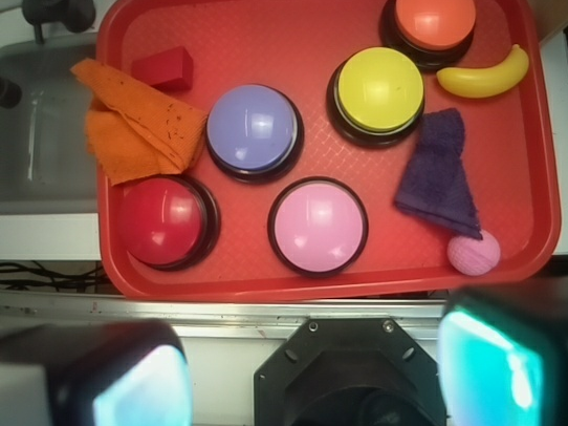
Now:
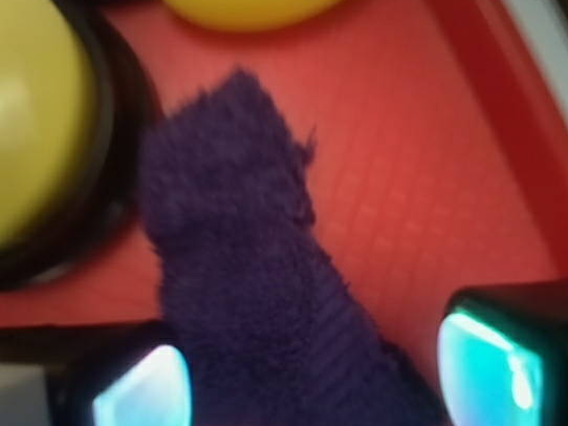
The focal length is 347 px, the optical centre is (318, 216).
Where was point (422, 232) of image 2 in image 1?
[489, 182]
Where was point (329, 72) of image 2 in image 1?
[478, 119]
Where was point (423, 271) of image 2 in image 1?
[485, 195]
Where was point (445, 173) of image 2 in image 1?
[505, 167]
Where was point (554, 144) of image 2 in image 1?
[546, 169]
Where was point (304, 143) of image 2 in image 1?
[462, 138]
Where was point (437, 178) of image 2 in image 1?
[501, 167]
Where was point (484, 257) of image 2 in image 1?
[508, 200]
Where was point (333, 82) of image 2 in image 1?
[478, 122]
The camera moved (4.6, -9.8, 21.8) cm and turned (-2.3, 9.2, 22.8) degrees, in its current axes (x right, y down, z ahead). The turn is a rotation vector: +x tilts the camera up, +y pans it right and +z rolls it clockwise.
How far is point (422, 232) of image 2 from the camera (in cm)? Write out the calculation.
Match in image 1: (489, 182)
Lens distortion: small
With the camera's turn undone = (489, 182) rotated by (2.3, -9.2, -22.8) degrees = (399, 121)
Shift in y = 121 - 232 = -111 px
Pixels from centre = 121 - 216 = -95 px
Depth = (focal length × move down - pixels from centre × move ahead) / shift = (347 × (-9.8) - (-95) × 21.8) / (-111) = (-3400.6 - (-2071)) / (-111) = -1329.6 / (-111) = 12.0 cm
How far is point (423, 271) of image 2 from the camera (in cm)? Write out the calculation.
Match in image 1: (485, 195)
Lens distortion: small
With the camera's turn undone = (485, 195) rotated by (2.3, -9.2, -22.8) degrees = (401, 134)
Shift in y = 134 - 271 = -137 px
Pixels from centre = 134 - 216 = -82 px
Depth = (focal length × move down - pixels from centre × move ahead) / shift = (347 × (-9.8) - (-82) × 21.8) / (-137) = (-3400.6 - (-1787.6)) / (-137) = -1613 / (-137) = 11.8 cm
